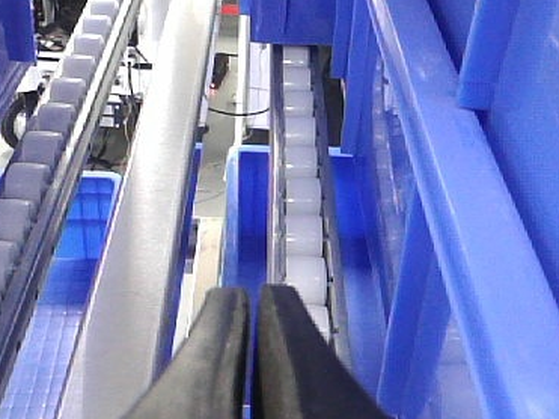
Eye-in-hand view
[request] Do you think the point at [98, 2] or the point at [544, 159] is closer to the camera?
Options: the point at [544, 159] | the point at [98, 2]
[reply] the point at [544, 159]
[request] I'm checking: the point at [452, 190] further than 0.088 meters from the camera?
Options: Yes | No
[reply] Yes
[request] how much further back is the point at [97, 17] compared to the point at [431, 196]
Options: 0.843 meters | 1.601 meters | 0.234 meters | 0.444 meters
[reply] 0.444 meters
